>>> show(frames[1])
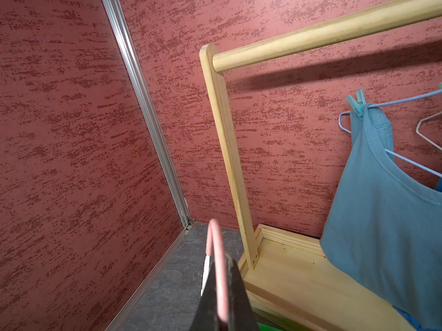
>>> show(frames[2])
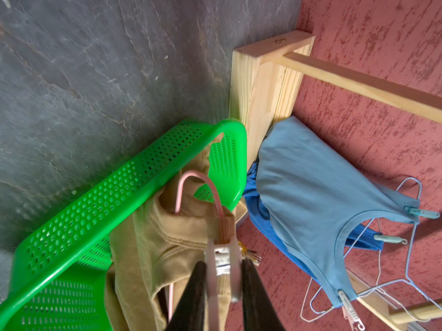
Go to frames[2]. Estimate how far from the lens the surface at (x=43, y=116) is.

19.2 centimeters

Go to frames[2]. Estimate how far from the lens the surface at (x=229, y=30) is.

30.7 centimeters

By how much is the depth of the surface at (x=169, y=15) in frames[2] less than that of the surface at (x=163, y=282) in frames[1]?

39.0 centimeters

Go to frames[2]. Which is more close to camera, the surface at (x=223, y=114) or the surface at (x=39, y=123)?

The surface at (x=39, y=123)

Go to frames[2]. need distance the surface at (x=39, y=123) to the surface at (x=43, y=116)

0.8 centimeters

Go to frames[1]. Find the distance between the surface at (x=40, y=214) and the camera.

44.3 centimeters

